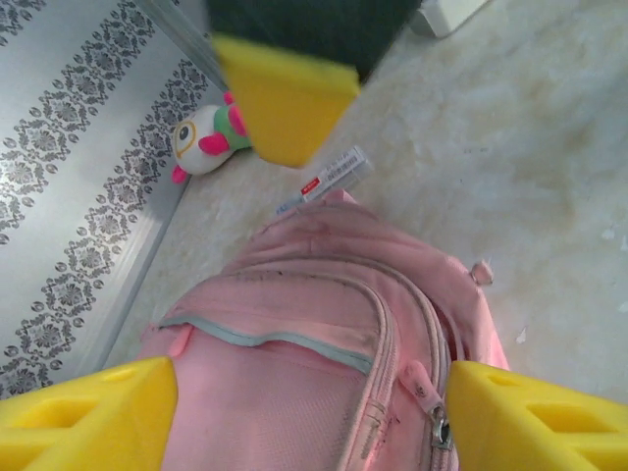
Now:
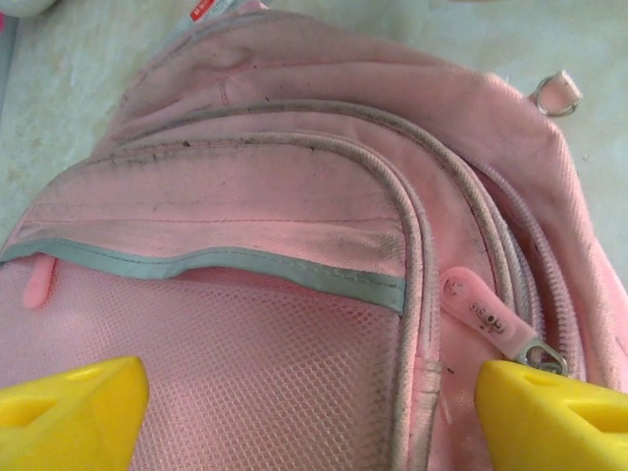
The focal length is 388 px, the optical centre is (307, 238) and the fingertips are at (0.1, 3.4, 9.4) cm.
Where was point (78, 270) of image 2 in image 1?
[205, 336]
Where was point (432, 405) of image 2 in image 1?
[372, 425]
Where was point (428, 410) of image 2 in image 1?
[369, 426]
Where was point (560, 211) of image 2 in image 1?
[473, 338]
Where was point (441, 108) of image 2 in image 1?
[425, 272]
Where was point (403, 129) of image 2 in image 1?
[400, 279]
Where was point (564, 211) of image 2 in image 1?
[475, 338]
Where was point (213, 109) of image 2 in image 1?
[300, 254]
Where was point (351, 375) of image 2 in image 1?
[336, 406]
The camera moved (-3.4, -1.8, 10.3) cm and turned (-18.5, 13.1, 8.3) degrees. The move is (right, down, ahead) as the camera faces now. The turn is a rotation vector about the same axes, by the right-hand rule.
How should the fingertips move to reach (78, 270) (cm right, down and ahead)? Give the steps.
In image 1: (205, 336)
Lens distortion: small
With the camera's turn undone = (205, 336) rotated by (18.5, -13.1, -8.3) degrees = (115, 232)
Parallax in y = 232 - 270 = -38 px
Pixels from centre = 232 - 238 = -6 px
Depth = (focal length * move down - pixels from centre * move ahead) / parallax = (388 * (-1.8) - (-6) * 10.3) / (-38) = (-698.4 - (-61.8)) / (-38) = -636.6 / (-38) = 16.8 cm
Right of the camera = (x - centre x) * depth / focal length = (78 - 307) * 16.8 / 388 = -9.9 cm
Down from the camera = (y - centre y) * depth / focal length = (270 - 238) * 16.8 / 388 = 1.4 cm
Offset = (right, down, depth) - fingertips = (-9.9, 1.4, 16.8) - (0.1, 3.4, 9.4) = (-10.0, -2.0, 7.4) cm
Would closing now pinch that exact spot? no
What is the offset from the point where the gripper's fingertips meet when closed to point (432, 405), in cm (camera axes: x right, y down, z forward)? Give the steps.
In image 1: (372, 425)
Lens distortion: small
With the camera's turn undone = (372, 425) rotated by (18.5, -13.1, -8.3) degrees = (295, 282)
Parallax in x = 295 - 432 = -137 px
Pixels from centre = 295 - 307 = -12 px
Depth = (focal length * move right - pixels from centre * move ahead) / parallax = (388 * (-3.4) - (-12) * 10.3) / (-137) = (-1319.2 - (-123.6)) / (-137) = -1195.6 / (-137) = 8.7 cm
Right of the camera = (x - centre x) * depth / focal length = (432 - 307) * 8.7 / 388 = 2.8 cm
Down from the camera = (y - centre y) * depth / focal length = (405 - 238) * 8.7 / 388 = 3.7 cm
Offset = (right, down, depth) - fingertips = (2.8, 3.7, 8.7) - (0.1, 3.4, 9.4) = (2.7, 0.3, -0.7) cm
Would closing now pinch that exact spot? maybe
